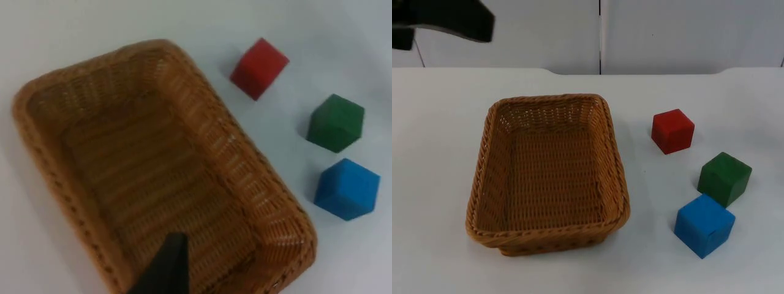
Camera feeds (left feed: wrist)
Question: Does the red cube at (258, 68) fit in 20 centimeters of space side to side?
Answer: yes

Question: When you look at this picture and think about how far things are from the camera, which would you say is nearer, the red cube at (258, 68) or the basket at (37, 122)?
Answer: the basket

